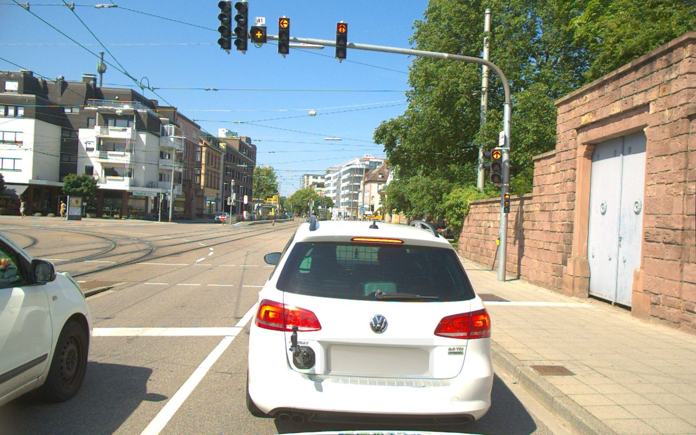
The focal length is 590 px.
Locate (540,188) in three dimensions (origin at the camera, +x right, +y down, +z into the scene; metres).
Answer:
(4.44, -0.57, 13.91)

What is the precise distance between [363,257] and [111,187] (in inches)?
2764

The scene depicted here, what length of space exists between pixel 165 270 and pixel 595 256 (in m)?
10.0

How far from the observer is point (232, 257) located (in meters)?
19.5

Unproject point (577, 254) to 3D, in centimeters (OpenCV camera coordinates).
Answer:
(446, 77, 1168)

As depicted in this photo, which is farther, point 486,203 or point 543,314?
point 486,203

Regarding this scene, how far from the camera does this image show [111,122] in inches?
2757

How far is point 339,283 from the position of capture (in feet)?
12.3

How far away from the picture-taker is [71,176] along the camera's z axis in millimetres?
64638

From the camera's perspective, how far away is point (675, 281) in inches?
320

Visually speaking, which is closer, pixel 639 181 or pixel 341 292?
pixel 341 292

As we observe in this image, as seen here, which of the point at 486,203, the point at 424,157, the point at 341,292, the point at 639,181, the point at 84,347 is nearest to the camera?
the point at 341,292

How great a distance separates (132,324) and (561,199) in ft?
29.1

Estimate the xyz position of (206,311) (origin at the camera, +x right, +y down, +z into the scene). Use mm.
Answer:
(-2227, 1405, 8817)

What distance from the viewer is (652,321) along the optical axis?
8.55 m

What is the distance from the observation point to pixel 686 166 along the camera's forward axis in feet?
26.2

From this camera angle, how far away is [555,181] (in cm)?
1288

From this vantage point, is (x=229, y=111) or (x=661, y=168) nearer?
(x=661, y=168)

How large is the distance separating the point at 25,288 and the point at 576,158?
10412 millimetres

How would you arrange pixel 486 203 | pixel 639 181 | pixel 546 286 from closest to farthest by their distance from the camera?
pixel 639 181 → pixel 546 286 → pixel 486 203

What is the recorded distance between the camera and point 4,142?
2501 inches

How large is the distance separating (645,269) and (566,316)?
4.71ft

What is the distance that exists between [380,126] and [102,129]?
5057 centimetres
